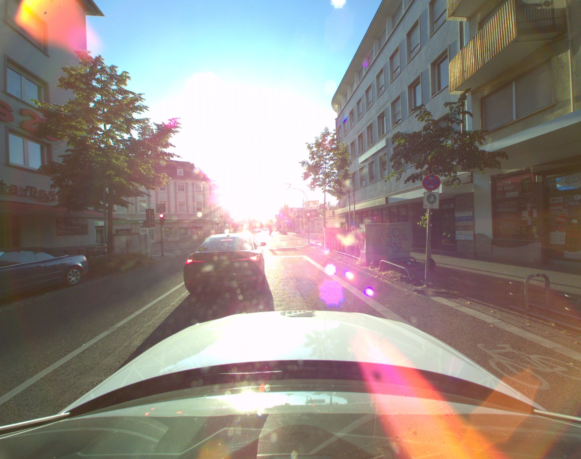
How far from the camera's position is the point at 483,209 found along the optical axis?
354 inches

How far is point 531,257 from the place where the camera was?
24.3 ft

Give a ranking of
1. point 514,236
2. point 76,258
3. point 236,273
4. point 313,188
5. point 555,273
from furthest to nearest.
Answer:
point 313,188 → point 514,236 → point 76,258 → point 555,273 → point 236,273

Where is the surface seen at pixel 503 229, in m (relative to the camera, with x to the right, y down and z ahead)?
(7.98, 0.05, 8.32)

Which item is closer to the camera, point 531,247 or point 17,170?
point 531,247

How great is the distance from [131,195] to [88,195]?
2.39 meters

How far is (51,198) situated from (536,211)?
2078 centimetres

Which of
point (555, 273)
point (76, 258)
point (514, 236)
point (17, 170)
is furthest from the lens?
point (17, 170)

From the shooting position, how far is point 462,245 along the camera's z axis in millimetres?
10011

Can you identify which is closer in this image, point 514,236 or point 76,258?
point 76,258

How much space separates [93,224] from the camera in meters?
13.8

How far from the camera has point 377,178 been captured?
56.6 feet

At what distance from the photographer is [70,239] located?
1217 centimetres

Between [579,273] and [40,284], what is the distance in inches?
571

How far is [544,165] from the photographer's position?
22.0 feet

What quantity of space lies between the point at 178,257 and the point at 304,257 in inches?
331

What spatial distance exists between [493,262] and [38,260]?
14.5 m

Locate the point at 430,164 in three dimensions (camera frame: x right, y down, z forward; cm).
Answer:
(372, -172, 598)

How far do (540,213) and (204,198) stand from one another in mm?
42473

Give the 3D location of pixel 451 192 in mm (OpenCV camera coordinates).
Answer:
(6867, -1526, 9494)

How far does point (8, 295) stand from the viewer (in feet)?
17.2

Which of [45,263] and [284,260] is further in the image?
[284,260]

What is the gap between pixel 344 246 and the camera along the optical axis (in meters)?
12.8
